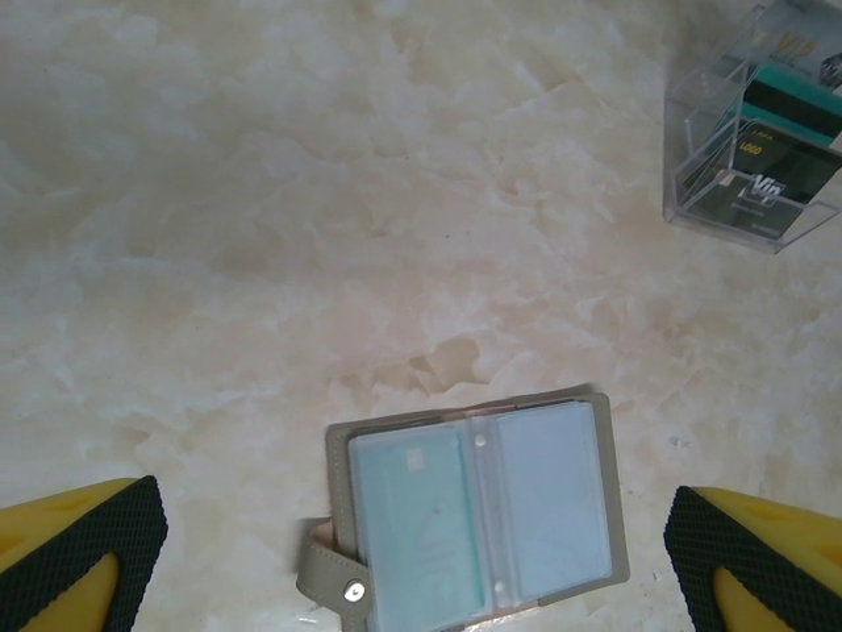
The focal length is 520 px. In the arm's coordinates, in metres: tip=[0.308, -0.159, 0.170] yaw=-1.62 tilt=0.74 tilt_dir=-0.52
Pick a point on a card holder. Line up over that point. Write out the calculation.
Card holder: pixel (478, 514)
Spot straight below the gripper: (286, 454)
Offset right in the image ≈ 0.093 m
Offset up in the image ≈ -0.029 m
Image right, in the arm's axes = (cos(yaw), sin(yaw)) = (cos(-1.62), sin(-1.62)) = (-0.049, -0.999)
Image up, in the arm's axes = (-sin(yaw), cos(yaw)) = (0.999, -0.049)
Move = offset right * image right + offset up * image up = 0.093 * (-0.049, -0.999) + (-0.029) * (0.999, -0.049) = (-0.034, -0.091) m
Target = tip + move = (0.308, -0.159) + (-0.034, -0.091) = (0.274, -0.250) m
Distance to move = sqrt((-0.034)^2 + (-0.091)^2) = 0.097 m
Lined up before moving (within 0.02 m)? 0.097 >= 0.02, so no
